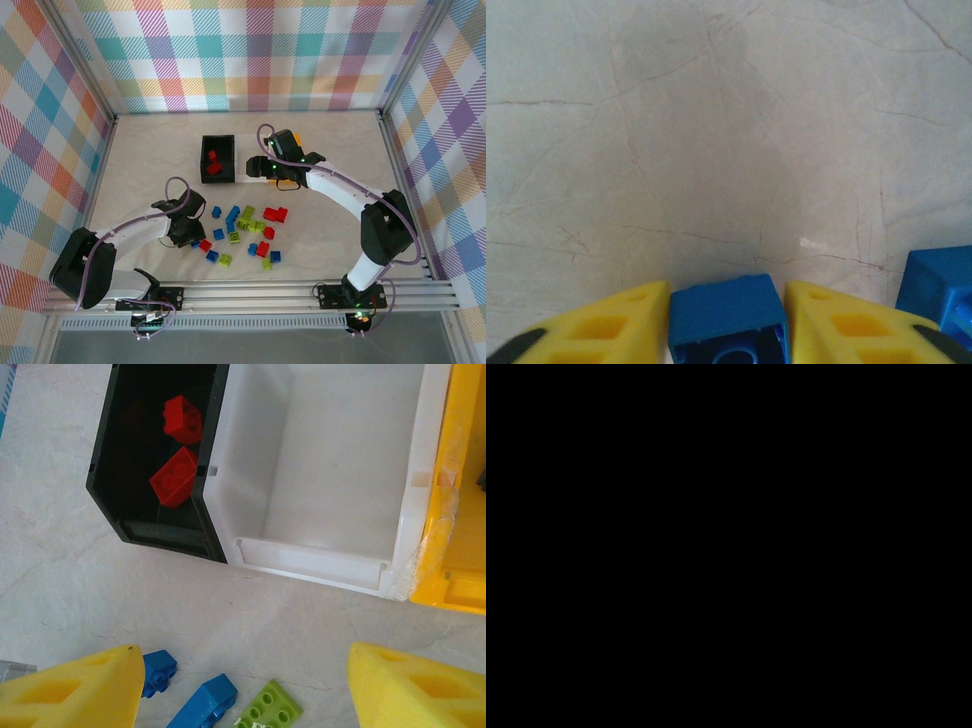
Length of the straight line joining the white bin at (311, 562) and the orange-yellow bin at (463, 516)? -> Around 3.8 inches.
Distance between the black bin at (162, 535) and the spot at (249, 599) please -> Around 3.6 inches.
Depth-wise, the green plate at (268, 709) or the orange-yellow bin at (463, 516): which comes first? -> The orange-yellow bin.
